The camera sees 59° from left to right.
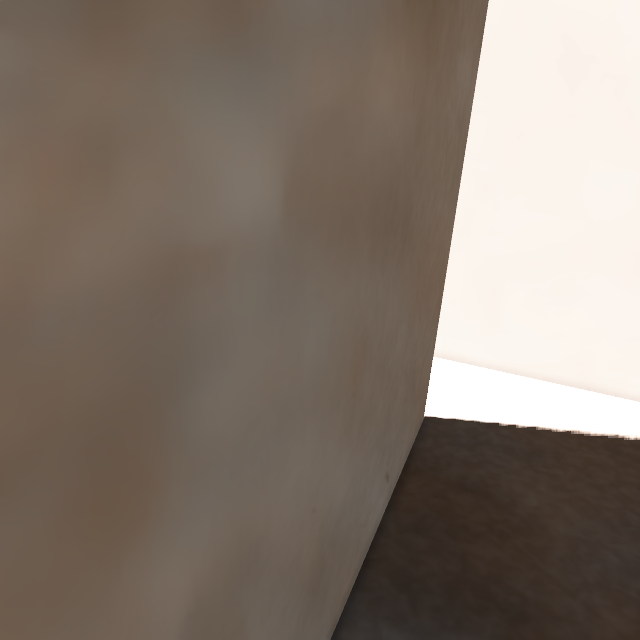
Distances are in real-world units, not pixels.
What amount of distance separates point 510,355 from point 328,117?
1920mm

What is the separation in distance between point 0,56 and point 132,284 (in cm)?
14.7

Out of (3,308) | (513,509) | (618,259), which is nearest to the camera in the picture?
(3,308)

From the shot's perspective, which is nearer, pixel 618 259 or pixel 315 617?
pixel 315 617

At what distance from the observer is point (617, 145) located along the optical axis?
76.03 inches

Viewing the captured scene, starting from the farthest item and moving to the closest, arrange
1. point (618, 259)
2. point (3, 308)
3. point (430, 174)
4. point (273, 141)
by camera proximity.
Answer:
1. point (618, 259)
2. point (430, 174)
3. point (273, 141)
4. point (3, 308)

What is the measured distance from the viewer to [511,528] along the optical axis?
1.539 metres

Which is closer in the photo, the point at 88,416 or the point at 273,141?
the point at 88,416

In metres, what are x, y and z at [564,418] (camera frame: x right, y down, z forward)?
(0.886, 0.357, 2.065)

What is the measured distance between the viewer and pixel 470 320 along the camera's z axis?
7.681 ft

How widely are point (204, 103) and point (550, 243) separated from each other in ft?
6.468

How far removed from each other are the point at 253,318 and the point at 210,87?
0.697 feet

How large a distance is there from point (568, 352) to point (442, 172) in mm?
1219

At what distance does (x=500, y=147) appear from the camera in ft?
6.786

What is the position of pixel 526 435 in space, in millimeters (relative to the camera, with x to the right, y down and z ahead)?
(707, 395, 1951)

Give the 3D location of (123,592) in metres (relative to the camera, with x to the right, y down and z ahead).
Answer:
(-0.145, 0.201, 0.419)

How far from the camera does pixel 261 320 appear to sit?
1.812 feet

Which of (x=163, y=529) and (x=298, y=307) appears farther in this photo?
(x=298, y=307)

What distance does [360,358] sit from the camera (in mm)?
959

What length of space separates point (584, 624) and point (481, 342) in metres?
1.233

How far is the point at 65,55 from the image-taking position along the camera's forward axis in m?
0.276

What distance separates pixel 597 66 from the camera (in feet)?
6.146

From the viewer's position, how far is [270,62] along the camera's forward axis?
0.467m
